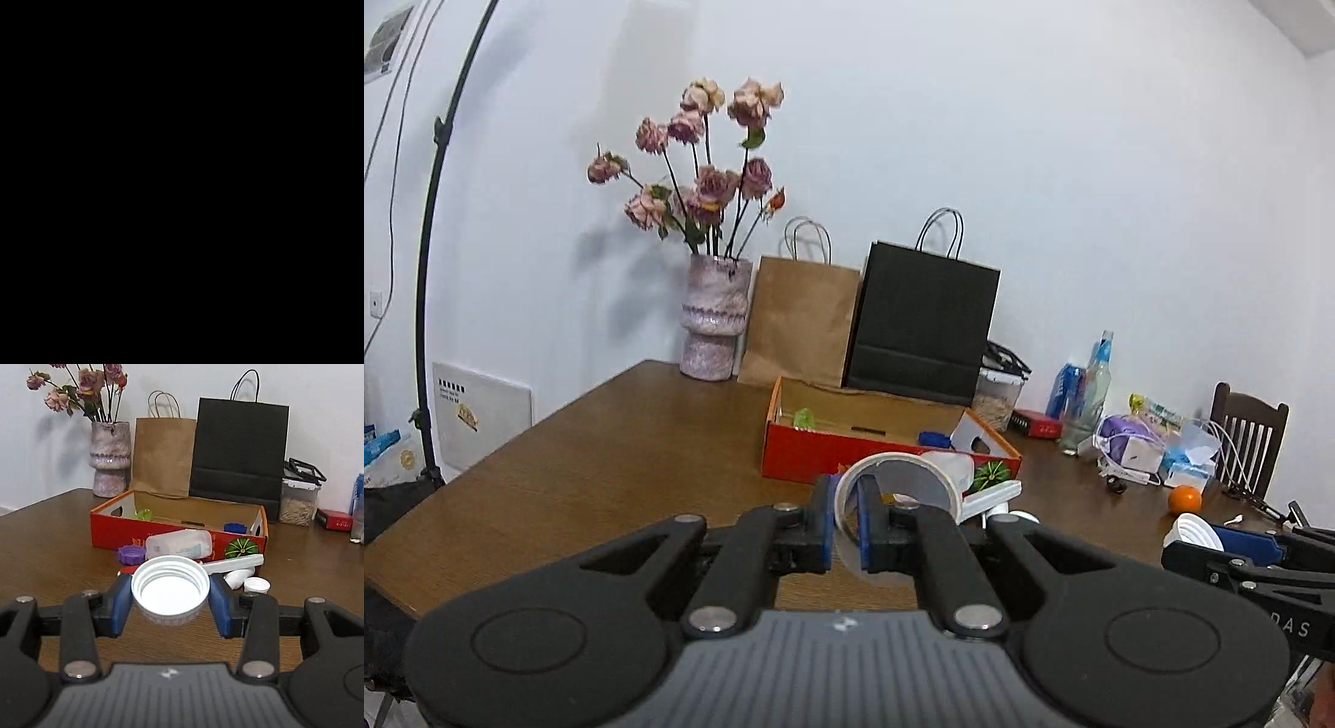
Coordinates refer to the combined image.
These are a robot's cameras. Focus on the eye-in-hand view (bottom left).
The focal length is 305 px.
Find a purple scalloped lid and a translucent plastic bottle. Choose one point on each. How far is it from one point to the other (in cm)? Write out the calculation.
Purple scalloped lid: pixel (131, 554), depth ≈ 51.2 cm
Translucent plastic bottle: pixel (180, 544), depth ≈ 44.3 cm
Gap in the image plane ≈ 8.5 cm
Depth gap = 51.2 - 44.3 = 6.9 cm
Straight-line distance = √(gap in the image plane² + depth gap²) = √(8.5² + 6.9²) = 10.9 cm
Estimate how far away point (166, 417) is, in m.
0.895
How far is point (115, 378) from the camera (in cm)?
77.5
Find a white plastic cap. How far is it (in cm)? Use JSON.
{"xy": [170, 591], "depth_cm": 13.3}
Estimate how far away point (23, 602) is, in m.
0.086
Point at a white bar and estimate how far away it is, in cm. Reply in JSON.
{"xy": [235, 562], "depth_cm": 46.4}
